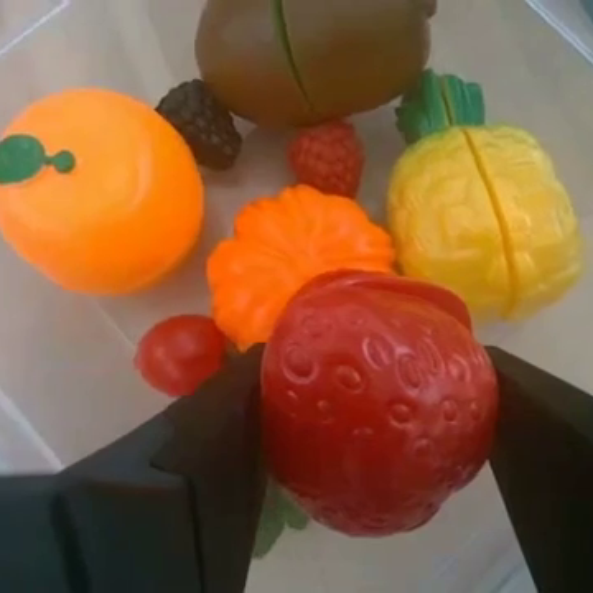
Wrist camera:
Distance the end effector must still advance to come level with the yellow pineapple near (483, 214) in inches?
Approx. 1.5 inches.
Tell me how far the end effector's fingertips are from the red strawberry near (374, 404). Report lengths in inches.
About 1.1 inches.
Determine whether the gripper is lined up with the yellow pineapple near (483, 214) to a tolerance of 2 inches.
Yes.
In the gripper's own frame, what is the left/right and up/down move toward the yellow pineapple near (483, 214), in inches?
Right: 1.2 inches, up: 1.0 inches.
